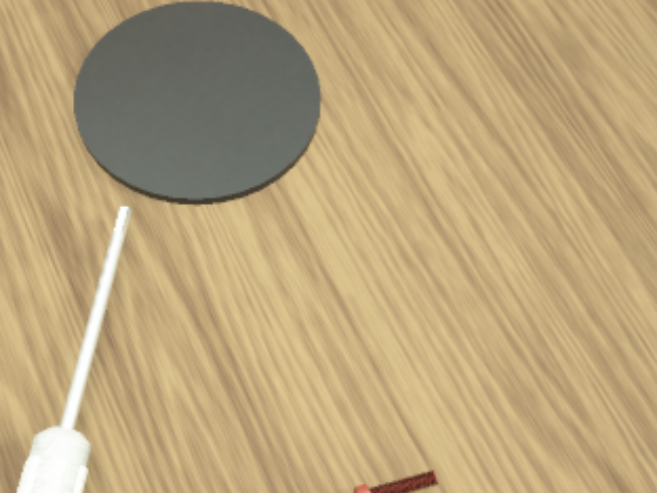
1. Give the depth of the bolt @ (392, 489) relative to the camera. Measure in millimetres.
Around 270 millimetres
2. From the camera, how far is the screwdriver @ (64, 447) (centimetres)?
Around 26.1 centimetres
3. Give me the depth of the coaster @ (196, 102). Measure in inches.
Around 13.3 inches
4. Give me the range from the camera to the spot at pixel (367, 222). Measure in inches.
Around 12.6 inches
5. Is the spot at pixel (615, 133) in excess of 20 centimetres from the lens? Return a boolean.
True
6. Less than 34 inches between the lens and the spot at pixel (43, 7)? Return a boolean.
True
